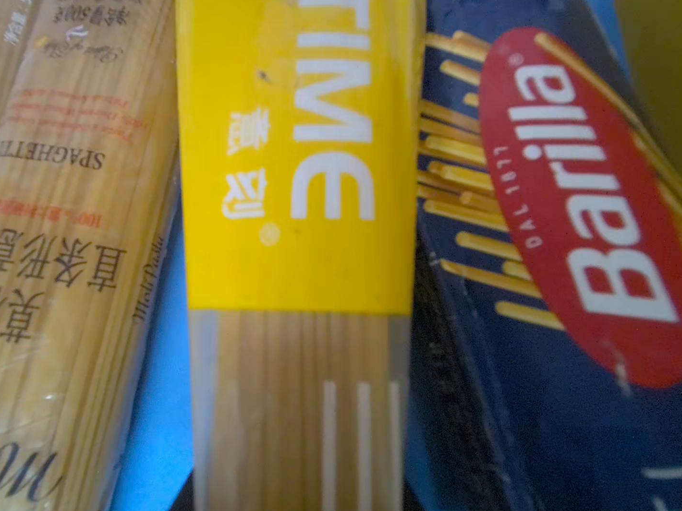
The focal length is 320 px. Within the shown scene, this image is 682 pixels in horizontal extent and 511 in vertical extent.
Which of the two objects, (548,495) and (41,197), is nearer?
(548,495)

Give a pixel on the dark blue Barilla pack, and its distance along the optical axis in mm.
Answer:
(579, 195), 80 mm

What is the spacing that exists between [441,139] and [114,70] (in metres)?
0.116

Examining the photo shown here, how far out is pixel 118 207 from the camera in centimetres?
10.0

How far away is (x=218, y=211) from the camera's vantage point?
5.8 centimetres

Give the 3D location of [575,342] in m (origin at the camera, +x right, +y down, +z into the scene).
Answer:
(0.048, 0.017, 0.076)

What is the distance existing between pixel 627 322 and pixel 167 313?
129 mm

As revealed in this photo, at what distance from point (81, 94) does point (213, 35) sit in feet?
0.258

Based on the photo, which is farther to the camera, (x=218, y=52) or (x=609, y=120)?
(x=609, y=120)

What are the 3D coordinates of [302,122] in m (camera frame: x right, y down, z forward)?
(-0.008, -0.024, 0.060)

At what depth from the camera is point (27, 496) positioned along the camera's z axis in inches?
3.15

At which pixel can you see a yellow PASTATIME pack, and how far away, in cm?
(296, 156), 5.9 cm

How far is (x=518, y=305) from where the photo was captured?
79mm

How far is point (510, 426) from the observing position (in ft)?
0.252

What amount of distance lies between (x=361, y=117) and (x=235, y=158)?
1.01 inches

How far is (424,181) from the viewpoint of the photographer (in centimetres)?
8.7

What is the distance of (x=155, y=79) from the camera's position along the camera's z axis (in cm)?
11.1

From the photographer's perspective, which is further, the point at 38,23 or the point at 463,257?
the point at 38,23

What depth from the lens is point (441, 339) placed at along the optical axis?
0.289 ft
